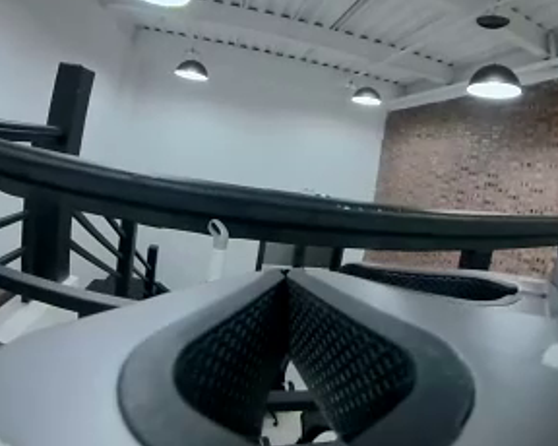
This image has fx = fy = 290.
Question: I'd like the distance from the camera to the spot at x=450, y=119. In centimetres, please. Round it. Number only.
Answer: 423

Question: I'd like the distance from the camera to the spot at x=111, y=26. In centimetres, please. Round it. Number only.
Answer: 324

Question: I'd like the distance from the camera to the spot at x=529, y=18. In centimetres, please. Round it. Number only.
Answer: 216

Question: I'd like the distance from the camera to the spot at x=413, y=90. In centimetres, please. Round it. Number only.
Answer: 520

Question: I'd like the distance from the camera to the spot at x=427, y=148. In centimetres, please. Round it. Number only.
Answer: 484

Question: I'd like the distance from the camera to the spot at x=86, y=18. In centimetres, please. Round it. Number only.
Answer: 259

